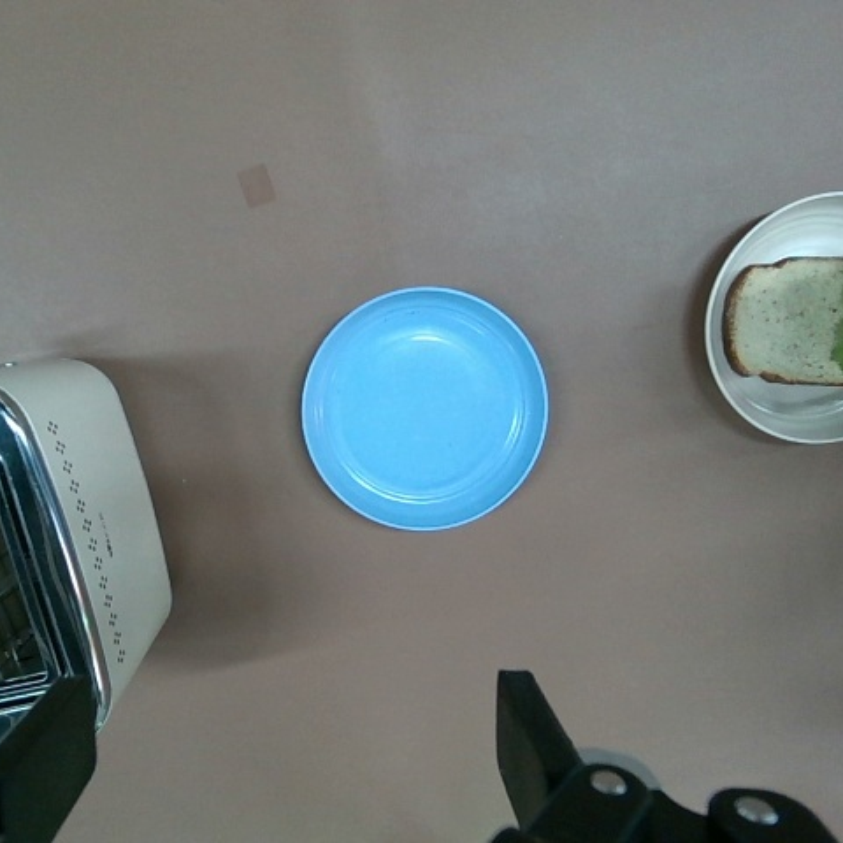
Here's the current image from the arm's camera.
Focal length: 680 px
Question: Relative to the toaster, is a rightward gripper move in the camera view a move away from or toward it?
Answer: away from

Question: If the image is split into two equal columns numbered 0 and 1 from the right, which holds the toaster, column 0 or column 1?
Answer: column 1

